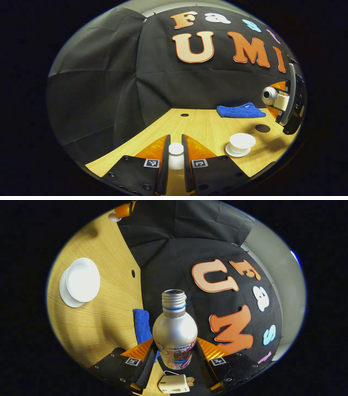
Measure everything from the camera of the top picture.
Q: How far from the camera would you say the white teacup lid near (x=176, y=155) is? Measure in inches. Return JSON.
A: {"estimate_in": 3.4}
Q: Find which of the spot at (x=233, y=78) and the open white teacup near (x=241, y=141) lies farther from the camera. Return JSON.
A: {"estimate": "spot at (x=233, y=78)"}
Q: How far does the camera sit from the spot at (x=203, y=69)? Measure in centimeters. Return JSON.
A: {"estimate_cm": 55.3}
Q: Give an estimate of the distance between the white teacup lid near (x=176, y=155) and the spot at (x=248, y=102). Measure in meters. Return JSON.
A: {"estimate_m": 0.722}
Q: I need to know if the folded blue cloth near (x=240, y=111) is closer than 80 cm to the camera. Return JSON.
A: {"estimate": true}
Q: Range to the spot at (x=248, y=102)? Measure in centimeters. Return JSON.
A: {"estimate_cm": 50.5}
